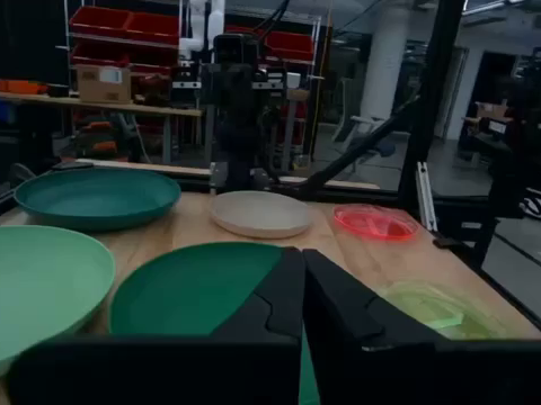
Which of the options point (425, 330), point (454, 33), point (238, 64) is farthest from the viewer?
point (454, 33)

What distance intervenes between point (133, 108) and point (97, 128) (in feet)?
1.363

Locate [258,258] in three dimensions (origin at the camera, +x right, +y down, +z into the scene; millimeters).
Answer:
(-15, 70, 457)

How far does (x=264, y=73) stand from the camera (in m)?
0.574

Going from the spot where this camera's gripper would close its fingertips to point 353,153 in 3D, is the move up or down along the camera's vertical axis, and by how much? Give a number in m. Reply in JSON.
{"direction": "up", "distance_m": 0.120}

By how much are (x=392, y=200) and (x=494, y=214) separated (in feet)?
0.784

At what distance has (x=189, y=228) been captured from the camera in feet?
1.902

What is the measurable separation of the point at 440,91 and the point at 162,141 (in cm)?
298.7

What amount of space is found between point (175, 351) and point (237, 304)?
37.6 centimetres

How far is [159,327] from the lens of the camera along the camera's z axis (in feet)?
1.138

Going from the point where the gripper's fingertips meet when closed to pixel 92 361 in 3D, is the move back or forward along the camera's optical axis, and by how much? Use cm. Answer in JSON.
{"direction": "back", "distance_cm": 7.5}

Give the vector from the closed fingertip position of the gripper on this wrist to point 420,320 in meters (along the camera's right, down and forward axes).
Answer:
(0.160, 0.114, 0.301)

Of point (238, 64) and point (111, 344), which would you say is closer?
point (111, 344)

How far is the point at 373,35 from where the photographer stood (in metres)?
4.776

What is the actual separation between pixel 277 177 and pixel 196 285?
428 millimetres

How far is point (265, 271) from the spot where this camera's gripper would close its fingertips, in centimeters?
34.4

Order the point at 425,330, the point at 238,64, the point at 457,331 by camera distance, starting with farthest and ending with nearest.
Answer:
the point at 238,64
the point at 457,331
the point at 425,330

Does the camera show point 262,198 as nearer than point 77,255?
No

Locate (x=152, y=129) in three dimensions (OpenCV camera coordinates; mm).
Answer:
(-1090, -671, 3393)

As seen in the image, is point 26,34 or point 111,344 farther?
point 26,34

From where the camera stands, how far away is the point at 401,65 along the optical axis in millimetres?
4844

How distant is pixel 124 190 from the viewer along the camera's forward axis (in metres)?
0.677

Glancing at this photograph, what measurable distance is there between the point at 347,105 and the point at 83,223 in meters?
4.761

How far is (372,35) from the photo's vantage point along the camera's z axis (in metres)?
4.776

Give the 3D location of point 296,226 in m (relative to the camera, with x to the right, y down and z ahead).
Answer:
(0.043, 0.039, 0.587)

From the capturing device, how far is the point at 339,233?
0.626 meters

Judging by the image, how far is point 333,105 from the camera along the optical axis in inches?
190.90
